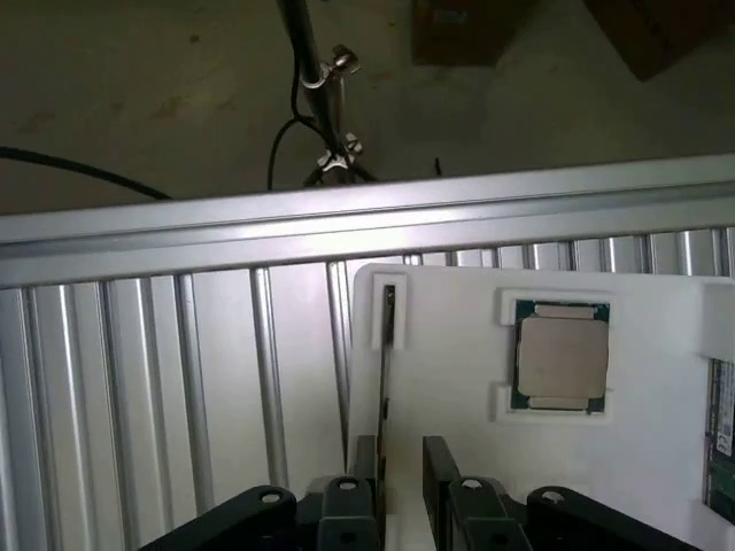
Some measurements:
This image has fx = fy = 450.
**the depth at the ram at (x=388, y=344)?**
20.8 cm

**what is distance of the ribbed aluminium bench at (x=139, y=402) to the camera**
23.3 cm

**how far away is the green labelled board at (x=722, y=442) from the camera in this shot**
21.5 cm

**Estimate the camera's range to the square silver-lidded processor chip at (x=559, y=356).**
21.3 cm

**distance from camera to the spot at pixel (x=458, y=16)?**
89.2 cm

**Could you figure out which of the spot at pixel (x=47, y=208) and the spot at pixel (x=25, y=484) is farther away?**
the spot at pixel (x=47, y=208)

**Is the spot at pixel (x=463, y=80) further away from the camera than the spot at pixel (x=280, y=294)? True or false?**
true

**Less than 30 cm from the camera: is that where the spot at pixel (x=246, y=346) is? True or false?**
true

